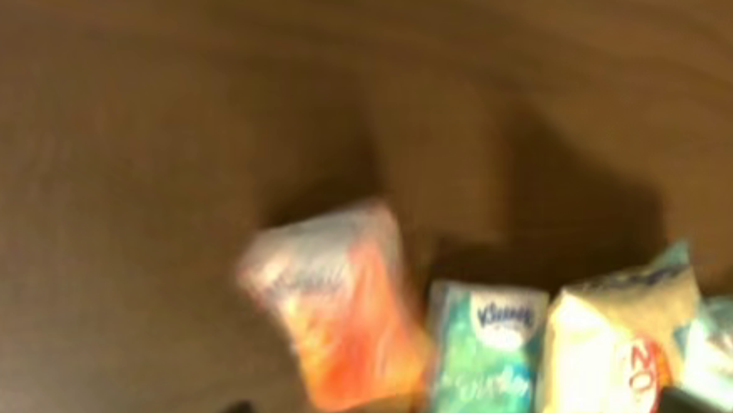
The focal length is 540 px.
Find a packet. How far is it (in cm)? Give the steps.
Location: (321, 271)
Endpoints: (309, 219), (357, 405)
Apparent span = √((357 - 309)² + (405 - 219)²) = 192 px
True span ≈ 7.2 cm
Distance from the camera = focal length · true span / apparent span = 540 · 7.2 / 192 = 20.2 cm
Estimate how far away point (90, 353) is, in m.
0.19
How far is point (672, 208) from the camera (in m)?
0.33
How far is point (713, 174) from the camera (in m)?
0.34
